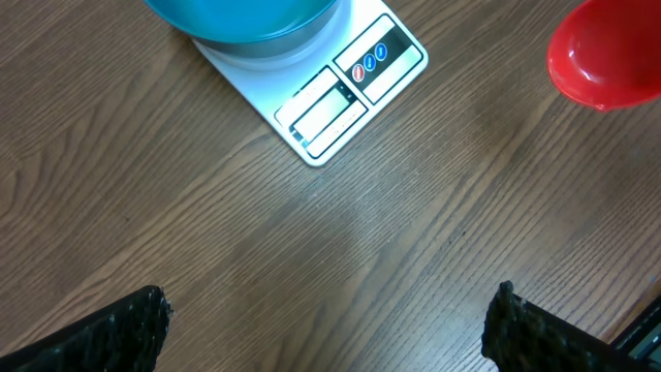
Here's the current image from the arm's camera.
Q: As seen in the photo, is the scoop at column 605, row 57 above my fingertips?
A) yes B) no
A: A)
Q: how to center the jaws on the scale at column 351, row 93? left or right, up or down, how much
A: Right by 1.8 cm, up by 1.4 cm
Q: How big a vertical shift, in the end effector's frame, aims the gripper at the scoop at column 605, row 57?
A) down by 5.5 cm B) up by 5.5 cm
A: B)
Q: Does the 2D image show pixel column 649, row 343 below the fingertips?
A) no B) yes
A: B)
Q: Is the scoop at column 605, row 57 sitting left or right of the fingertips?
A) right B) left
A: A)
